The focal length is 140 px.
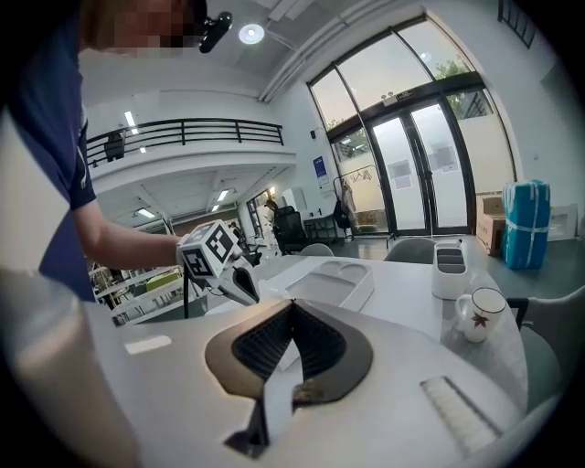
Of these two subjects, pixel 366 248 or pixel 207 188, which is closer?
pixel 366 248

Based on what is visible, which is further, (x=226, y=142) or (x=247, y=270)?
(x=226, y=142)

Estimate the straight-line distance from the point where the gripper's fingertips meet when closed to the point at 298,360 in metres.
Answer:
0.264

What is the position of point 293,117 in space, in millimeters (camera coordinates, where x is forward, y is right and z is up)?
(2987, -19, 2975)

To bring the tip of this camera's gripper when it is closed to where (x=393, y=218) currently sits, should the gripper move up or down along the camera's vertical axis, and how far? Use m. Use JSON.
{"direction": "up", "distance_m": 0.308}

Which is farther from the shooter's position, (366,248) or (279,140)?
(279,140)

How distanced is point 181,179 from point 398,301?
3.902 meters

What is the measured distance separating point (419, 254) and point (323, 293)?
558 millimetres

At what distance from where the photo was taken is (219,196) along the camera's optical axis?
411.7 cm

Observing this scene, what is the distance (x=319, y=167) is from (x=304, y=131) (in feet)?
3.363

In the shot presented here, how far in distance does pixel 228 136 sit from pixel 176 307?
378.2 cm

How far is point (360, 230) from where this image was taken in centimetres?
301.0

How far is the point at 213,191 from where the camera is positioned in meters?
3.882

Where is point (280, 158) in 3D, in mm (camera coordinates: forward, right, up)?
(3191, -359, 1825)

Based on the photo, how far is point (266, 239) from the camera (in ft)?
15.989

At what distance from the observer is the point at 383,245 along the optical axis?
2289mm

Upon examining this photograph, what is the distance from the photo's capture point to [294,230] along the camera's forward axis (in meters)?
2.644

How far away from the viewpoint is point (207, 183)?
334.2 centimetres

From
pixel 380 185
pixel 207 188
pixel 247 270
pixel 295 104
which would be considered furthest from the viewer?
pixel 207 188

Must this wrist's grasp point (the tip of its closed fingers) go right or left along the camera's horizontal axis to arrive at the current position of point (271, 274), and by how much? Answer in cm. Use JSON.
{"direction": "left", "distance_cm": 12.2}

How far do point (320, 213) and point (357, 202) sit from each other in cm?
95.5

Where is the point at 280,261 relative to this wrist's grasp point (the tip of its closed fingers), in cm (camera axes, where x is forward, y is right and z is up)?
(81.6, -9.1, -15.1)

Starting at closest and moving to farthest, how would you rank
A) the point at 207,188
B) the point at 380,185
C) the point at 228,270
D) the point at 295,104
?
the point at 228,270
the point at 380,185
the point at 295,104
the point at 207,188

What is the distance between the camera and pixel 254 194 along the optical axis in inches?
196.91

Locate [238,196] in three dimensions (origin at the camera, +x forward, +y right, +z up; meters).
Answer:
(4.828, -2.094, 1.330)

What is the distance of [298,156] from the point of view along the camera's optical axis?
10.940ft

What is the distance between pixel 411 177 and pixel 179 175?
13.904 feet
